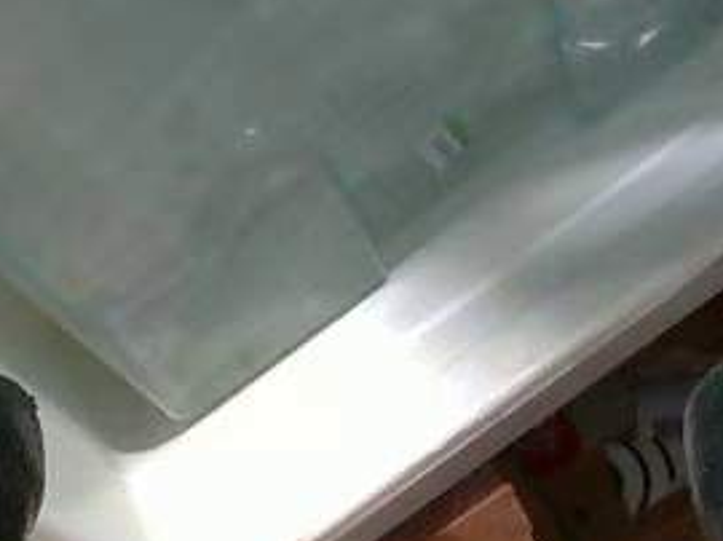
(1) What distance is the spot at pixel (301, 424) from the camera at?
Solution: 48.6 cm
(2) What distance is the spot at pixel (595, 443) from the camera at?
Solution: 72.5 cm
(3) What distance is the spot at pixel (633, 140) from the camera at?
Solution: 50.3 cm
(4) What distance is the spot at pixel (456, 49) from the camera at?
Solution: 46.6 cm
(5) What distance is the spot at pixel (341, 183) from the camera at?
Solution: 47.9 cm
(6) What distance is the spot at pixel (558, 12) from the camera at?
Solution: 47.9 cm
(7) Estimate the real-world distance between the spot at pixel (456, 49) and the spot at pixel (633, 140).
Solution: 9.6 cm
